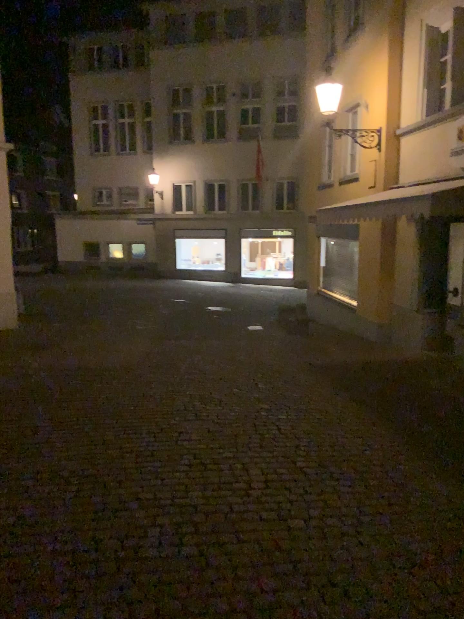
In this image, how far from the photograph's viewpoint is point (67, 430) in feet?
14.3

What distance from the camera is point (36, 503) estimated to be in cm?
309

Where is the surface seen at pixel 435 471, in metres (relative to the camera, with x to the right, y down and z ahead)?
(1.51, 1.25, 3.79)

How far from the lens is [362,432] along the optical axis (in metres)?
4.58

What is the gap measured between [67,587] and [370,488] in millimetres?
2002

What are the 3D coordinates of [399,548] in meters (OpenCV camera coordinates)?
(0.89, 1.31, 2.73)

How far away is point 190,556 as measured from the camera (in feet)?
8.46

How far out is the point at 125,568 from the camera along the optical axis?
2469 millimetres

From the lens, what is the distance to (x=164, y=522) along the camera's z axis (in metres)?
2.89

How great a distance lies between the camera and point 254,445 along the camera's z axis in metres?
4.18

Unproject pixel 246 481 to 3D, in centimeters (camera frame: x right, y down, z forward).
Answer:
(11, 121, 349)

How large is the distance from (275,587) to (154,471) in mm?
1428

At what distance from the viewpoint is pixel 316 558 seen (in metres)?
2.61

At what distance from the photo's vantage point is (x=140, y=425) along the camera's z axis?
4531 mm
